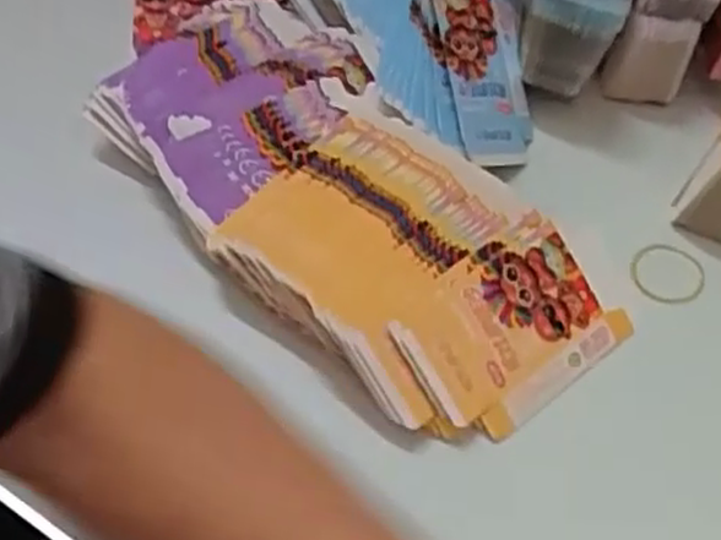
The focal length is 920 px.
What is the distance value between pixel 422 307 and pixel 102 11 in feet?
1.094

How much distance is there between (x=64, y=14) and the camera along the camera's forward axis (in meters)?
0.654

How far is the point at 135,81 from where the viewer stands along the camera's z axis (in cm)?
55.2

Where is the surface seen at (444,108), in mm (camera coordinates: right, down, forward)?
(53, -101, 576)

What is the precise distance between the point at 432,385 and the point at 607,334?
0.394 feet

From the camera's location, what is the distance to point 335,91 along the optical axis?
58.6 cm

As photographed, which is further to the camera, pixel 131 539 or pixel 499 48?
pixel 499 48

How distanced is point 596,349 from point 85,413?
1.038 feet

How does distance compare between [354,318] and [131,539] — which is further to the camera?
[354,318]

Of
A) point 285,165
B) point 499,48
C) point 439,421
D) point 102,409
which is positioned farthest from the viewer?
point 499,48

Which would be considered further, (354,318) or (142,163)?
(142,163)

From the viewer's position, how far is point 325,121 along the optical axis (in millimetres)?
567

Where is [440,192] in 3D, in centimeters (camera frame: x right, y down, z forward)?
(4.6, -4.4, 52.2)

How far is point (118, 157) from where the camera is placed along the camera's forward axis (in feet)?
1.895

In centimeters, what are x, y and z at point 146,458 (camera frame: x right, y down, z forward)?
(-7.2, 6.3, 30.5)

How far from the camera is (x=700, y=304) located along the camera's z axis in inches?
21.86

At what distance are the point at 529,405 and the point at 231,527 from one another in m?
0.241

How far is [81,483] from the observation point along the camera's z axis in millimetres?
322

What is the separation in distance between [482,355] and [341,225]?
0.106 m

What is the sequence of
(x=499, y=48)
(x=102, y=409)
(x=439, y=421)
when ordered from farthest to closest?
(x=499, y=48) > (x=439, y=421) > (x=102, y=409)

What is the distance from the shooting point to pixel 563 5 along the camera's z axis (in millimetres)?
591

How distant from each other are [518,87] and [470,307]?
0.652 feet

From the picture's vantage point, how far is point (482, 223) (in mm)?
514
